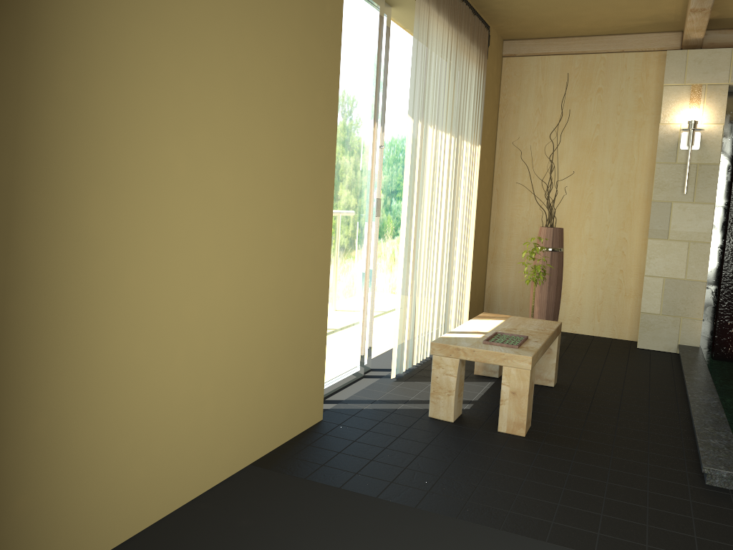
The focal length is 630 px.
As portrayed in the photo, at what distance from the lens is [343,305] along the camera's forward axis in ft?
12.1

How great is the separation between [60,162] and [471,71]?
3.84 m

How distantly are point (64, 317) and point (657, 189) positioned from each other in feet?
15.6

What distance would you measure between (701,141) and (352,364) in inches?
132

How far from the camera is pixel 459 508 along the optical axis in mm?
2331

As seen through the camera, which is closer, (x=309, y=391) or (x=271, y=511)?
(x=271, y=511)

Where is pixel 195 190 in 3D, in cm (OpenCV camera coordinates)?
(-58, -25, 214)

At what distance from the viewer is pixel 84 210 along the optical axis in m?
1.74

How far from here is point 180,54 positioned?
2018 millimetres

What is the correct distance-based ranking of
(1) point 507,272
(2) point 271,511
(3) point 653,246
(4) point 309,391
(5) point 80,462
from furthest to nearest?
(1) point 507,272 → (3) point 653,246 → (4) point 309,391 → (2) point 271,511 → (5) point 80,462

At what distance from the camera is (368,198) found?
3.86 meters

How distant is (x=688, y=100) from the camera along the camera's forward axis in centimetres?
503

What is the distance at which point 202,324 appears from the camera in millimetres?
2247

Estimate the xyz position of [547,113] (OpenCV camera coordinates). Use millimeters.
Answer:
(1656, -1385, 5791)

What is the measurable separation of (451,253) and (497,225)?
4.60 ft

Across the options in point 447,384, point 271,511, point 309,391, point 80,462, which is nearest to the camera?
point 80,462

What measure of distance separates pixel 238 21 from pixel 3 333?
1335 millimetres

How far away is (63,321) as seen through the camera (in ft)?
5.60

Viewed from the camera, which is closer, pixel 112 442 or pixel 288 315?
pixel 112 442

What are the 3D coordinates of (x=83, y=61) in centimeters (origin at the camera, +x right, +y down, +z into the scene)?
(-75, -54, 169)

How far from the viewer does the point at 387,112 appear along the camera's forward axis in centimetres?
770

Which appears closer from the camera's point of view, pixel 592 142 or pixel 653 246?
pixel 653 246

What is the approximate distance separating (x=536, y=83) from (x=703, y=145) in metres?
1.54
